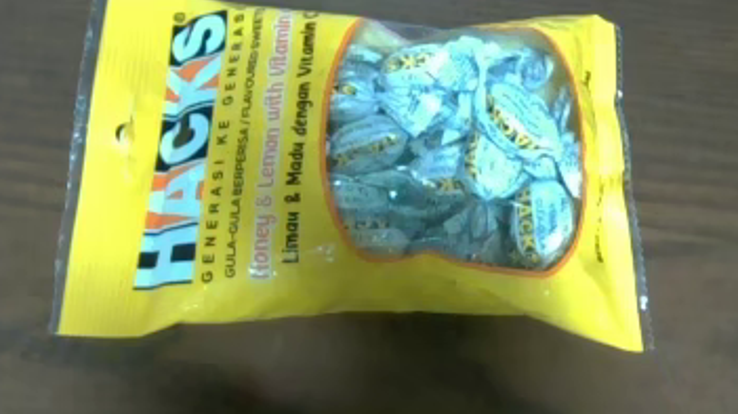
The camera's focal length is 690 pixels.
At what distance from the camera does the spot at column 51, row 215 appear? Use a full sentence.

The depth of the spot at column 51, row 215 is 21.4 centimetres.

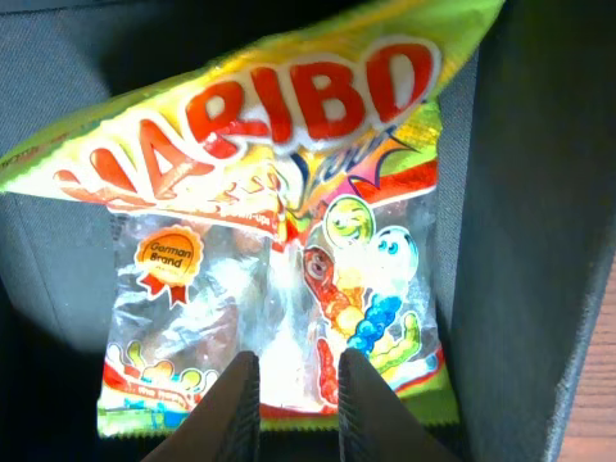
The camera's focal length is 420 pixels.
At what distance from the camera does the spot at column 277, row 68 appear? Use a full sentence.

The depth of the spot at column 277, row 68 is 10.0 centimetres.

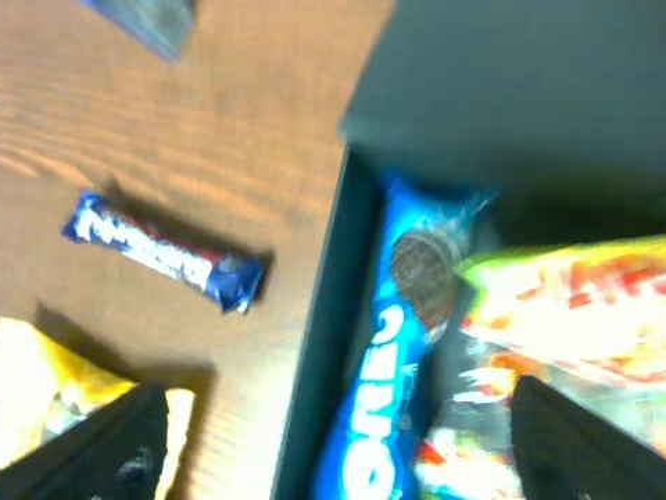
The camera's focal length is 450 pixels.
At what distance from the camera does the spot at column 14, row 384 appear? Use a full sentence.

The depth of the spot at column 14, row 384 is 31.5 centimetres.

